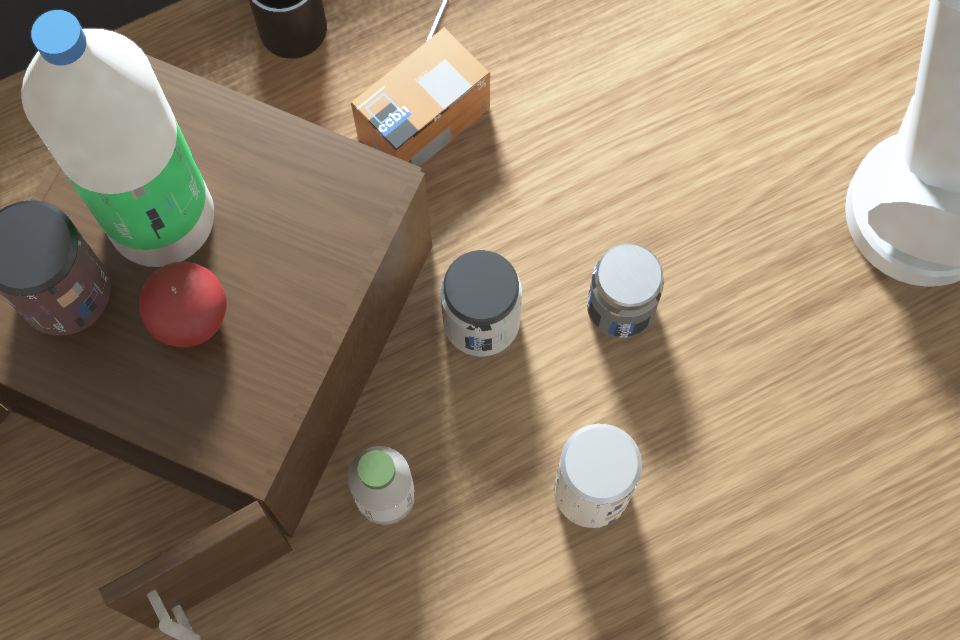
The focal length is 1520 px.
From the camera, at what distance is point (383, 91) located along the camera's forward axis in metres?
1.37

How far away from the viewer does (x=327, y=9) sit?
58.37 inches

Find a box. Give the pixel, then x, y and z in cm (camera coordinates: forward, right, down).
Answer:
(423, 101), at (136.8, -5.1, -19.6)

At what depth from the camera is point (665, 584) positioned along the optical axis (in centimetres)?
131.5

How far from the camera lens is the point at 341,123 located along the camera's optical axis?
4.745ft

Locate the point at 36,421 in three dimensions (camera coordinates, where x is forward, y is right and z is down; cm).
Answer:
(135.3, -39.5, 9.0)

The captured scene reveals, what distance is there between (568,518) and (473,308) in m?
0.20

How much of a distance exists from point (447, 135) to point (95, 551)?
19.36 inches

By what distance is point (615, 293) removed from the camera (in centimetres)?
129.5

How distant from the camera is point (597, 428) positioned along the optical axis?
1.23m

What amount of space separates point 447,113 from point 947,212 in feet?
1.46

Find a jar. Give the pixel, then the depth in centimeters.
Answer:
(625, 291), 129.5 centimeters

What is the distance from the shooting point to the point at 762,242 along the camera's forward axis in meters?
1.41

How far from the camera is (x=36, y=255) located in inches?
43.53

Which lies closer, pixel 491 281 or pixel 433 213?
pixel 491 281

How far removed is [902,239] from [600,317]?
0.28 meters

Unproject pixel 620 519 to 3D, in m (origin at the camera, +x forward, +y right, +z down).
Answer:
(1.332, 0.123, 0.175)

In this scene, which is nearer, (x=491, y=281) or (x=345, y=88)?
(x=491, y=281)

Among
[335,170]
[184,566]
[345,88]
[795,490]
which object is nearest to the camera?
[184,566]
